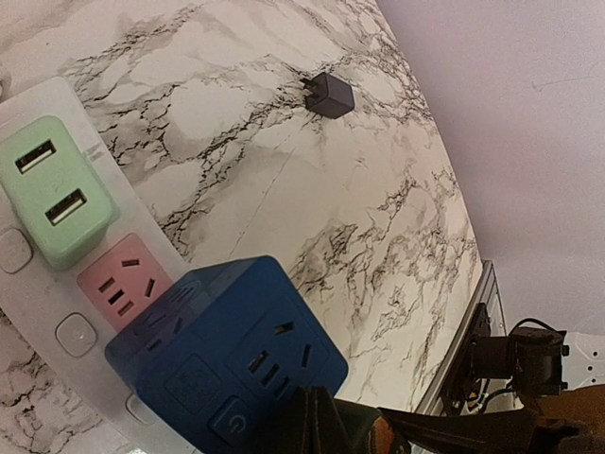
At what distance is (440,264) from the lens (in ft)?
1.247

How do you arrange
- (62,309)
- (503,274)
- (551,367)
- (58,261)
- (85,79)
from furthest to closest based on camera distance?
(503,274) > (551,367) > (85,79) > (62,309) > (58,261)

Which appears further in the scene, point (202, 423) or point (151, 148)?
point (151, 148)

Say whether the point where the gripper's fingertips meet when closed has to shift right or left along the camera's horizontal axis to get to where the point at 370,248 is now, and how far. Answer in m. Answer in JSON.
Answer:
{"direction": "right", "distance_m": 0.054}

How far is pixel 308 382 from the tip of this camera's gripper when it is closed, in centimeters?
0.8

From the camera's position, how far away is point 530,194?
0.450 metres

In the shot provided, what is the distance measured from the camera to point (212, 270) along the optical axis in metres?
0.116

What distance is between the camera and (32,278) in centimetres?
9.0

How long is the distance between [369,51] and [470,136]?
234 mm

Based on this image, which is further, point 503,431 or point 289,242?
point 289,242

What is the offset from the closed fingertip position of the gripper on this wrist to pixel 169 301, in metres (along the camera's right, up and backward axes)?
(-0.053, 0.028, -0.017)

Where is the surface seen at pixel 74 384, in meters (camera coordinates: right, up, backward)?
(-0.093, -0.060, -0.093)

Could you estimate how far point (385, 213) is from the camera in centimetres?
31.0

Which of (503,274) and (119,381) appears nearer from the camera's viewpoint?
(119,381)

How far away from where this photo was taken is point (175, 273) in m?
0.135

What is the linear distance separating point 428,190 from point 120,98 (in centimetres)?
36.0

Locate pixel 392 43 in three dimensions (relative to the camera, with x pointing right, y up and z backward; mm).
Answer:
(132, 297, -428)

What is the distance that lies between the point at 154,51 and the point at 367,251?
23.2 centimetres

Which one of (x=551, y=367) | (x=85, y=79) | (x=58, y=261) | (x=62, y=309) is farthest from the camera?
(x=551, y=367)

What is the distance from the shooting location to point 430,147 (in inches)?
16.84

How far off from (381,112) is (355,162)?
3.99 inches

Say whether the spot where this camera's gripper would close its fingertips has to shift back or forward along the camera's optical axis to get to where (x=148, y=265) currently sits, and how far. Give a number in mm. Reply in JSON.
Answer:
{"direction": "forward", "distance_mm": 34}

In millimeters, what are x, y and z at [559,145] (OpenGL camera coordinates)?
(398, 139, -386)

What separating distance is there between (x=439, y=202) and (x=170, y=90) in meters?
0.359

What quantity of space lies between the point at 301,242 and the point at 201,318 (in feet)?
0.496

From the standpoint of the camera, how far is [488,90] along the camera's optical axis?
42.0cm

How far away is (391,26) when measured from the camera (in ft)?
1.486
